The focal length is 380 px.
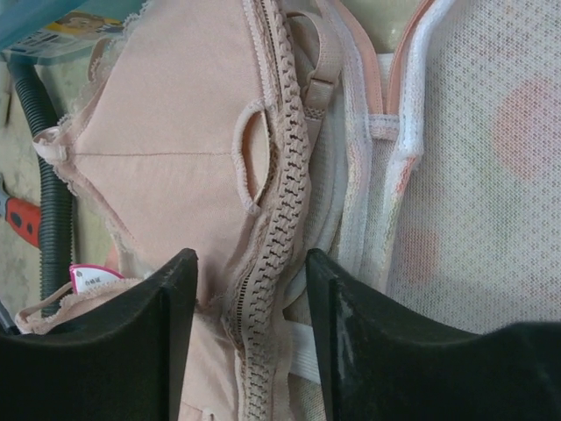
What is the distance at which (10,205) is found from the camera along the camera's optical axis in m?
0.38

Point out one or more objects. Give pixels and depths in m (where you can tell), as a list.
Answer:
- bag mesh [507,158]
- cup [166,149]: 0.159 m

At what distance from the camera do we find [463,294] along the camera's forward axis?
0.440 feet

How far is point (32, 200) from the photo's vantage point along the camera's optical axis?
378 millimetres

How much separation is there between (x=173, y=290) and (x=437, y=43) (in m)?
0.12

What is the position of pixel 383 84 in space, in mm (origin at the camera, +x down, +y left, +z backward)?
(-44, -36, -137)

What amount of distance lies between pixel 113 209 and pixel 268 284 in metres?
0.10

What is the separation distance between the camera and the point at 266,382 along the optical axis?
0.454 feet

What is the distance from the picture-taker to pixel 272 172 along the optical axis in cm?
12.7

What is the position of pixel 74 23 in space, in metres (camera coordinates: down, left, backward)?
(-0.103, 0.113, -0.201)

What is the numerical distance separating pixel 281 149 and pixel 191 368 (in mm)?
97

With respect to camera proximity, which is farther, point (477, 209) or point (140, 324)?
point (477, 209)

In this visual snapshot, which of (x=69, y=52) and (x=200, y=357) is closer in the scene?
(x=200, y=357)

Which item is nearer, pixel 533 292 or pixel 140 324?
pixel 140 324

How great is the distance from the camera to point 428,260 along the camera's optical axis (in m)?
0.14

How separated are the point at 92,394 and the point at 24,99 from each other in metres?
0.36

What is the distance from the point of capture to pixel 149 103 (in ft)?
0.53

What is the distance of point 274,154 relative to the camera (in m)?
0.13
